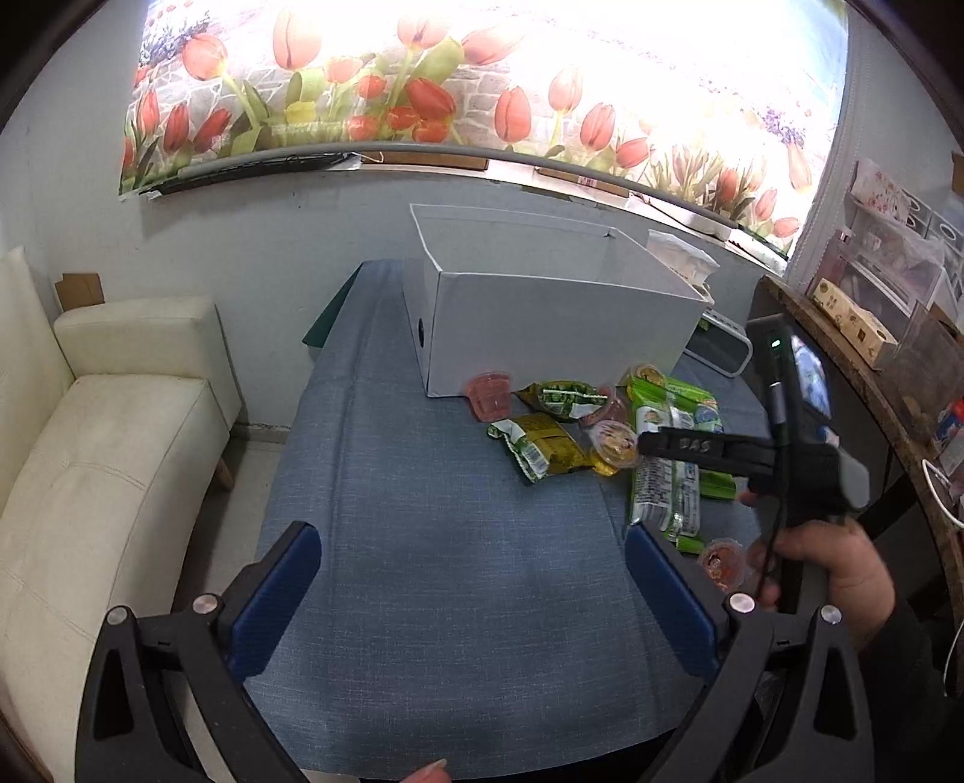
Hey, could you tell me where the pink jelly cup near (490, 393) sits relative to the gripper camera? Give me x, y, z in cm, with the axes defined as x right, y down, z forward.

(1.2, -1.9, 30.8)

